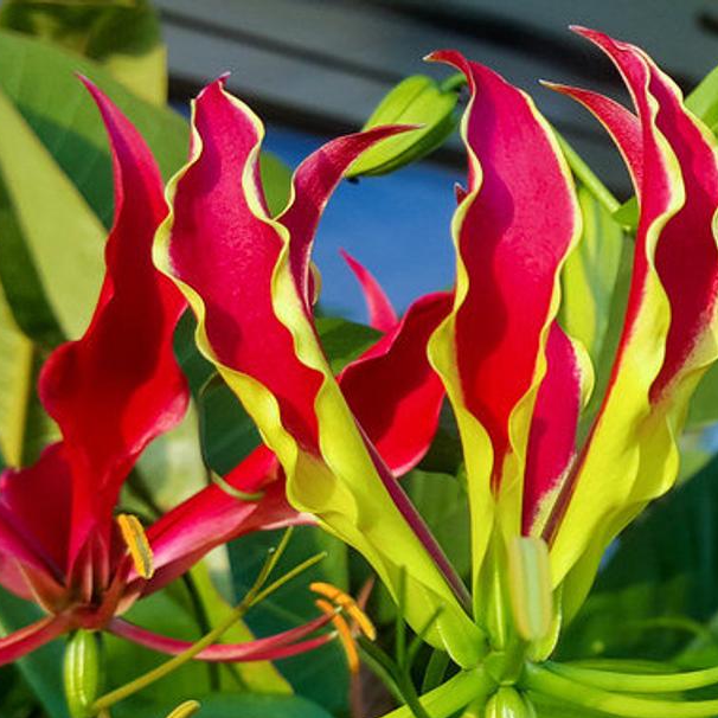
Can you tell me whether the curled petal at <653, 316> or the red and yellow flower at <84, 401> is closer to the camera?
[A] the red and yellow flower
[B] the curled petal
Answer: [B] the curled petal
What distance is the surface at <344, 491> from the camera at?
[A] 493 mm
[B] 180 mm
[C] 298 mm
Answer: [C] 298 mm
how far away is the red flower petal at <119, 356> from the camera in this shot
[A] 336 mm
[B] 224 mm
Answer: [A] 336 mm
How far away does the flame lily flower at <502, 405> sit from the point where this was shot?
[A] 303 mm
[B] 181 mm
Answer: [A] 303 mm
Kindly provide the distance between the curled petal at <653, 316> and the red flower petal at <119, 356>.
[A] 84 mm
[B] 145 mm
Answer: [A] 84 mm
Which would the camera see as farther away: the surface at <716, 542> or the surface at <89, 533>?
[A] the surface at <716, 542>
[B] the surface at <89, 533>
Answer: [A] the surface at <716, 542>
